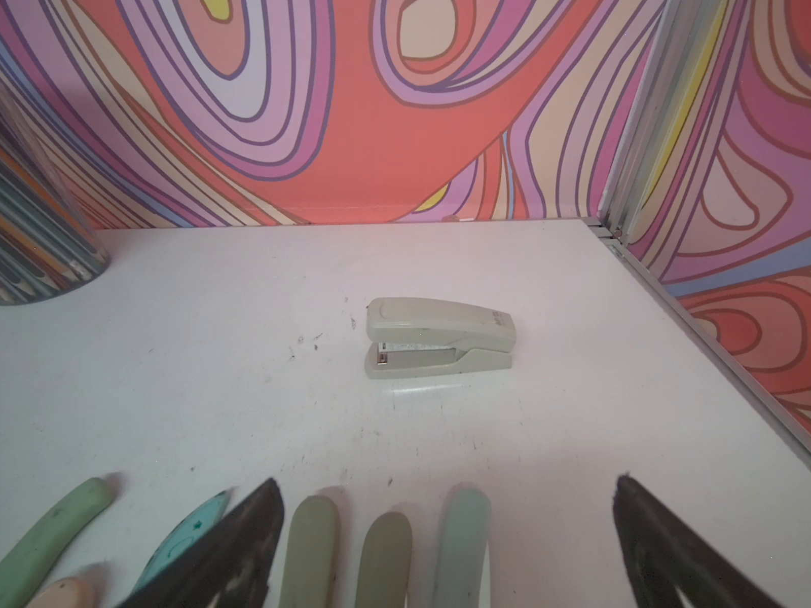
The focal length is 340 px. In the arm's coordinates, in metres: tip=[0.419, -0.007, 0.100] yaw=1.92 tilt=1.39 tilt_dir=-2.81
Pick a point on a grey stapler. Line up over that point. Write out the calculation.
Grey stapler: at (438, 336)
Spot straight below the gripper: (442, 601)
Gap right in the image ≈ -0.008 m
Gap up in the image ≈ 0.133 m
Image right, in the arm's axes = (cos(yaw), sin(yaw)) = (cos(1.92), sin(1.92)) = (-0.342, 0.940)
Image up, in the arm's axes = (-sin(yaw), cos(yaw)) = (-0.940, -0.342)
Move = gap right * image right + gap up * image up = -0.008 * (-0.342, 0.940) + 0.133 * (-0.940, -0.342) = (-0.122, -0.053) m
Target = tip + move = (0.419, -0.007) + (-0.122, -0.053) = (0.297, -0.060) m
Distance to move = sqrt((-0.122)^2 + (-0.053)^2) = 0.133 m
Already lined up (within 0.02 m)? 0.133 >= 0.02, so no
